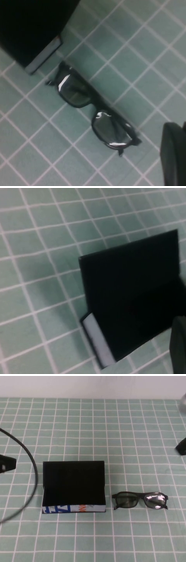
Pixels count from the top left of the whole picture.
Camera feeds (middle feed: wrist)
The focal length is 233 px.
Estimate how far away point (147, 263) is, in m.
0.313
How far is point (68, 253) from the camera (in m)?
0.344
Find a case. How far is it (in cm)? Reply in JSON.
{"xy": [134, 300], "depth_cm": 30.5}
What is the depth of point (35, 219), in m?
0.349
